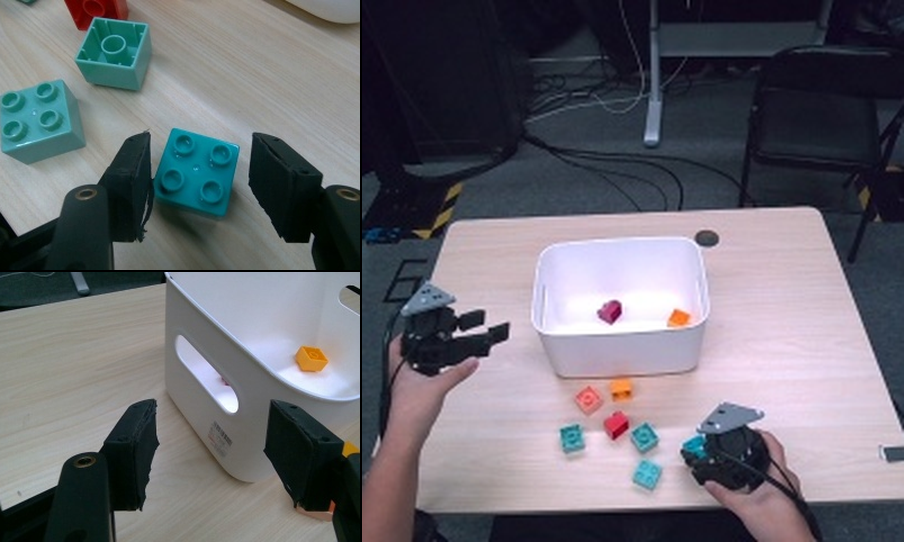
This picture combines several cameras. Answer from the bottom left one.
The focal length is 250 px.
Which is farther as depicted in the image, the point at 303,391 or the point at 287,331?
the point at 287,331

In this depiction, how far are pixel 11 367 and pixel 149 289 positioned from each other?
0.269 metres

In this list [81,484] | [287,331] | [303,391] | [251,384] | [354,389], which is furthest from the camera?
[287,331]

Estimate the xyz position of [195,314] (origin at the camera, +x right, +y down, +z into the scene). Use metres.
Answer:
(0.011, -0.065, 0.170)

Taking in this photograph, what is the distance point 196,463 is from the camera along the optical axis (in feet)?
0.830

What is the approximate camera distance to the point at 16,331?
1.158 ft

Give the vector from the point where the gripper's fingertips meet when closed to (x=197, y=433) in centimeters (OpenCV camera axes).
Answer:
(0.3, 2.0, 14.4)

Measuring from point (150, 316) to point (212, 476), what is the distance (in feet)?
0.925

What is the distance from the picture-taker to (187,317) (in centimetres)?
18.2

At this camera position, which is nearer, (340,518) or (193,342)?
(340,518)

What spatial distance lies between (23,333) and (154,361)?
0.621 ft

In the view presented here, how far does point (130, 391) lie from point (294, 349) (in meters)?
0.260

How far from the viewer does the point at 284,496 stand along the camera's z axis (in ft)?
0.785

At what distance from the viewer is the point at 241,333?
1.089ft

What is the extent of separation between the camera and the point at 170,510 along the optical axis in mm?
223

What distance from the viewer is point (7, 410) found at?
10.78 inches

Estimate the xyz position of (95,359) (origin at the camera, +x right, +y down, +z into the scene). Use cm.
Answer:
(-11.3, -6.4, 33.3)

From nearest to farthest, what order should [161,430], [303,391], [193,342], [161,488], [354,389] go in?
[303,391] → [193,342] → [161,488] → [161,430] → [354,389]

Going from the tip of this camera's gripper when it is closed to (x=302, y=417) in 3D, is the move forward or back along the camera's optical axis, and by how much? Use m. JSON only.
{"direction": "back", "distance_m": 0.029}

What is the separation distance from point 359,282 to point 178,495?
1.078ft

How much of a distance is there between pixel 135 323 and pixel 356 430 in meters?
0.348

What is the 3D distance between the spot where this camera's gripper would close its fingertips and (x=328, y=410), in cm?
6.9

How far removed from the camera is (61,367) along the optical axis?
0.318 meters

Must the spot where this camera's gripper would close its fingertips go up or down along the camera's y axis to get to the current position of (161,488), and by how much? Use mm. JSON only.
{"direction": "down", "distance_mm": 71}

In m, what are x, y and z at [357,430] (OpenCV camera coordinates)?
(0.225, 0.031, 0.296)

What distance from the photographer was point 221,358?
0.165 m

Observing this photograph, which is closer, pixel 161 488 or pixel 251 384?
pixel 251 384
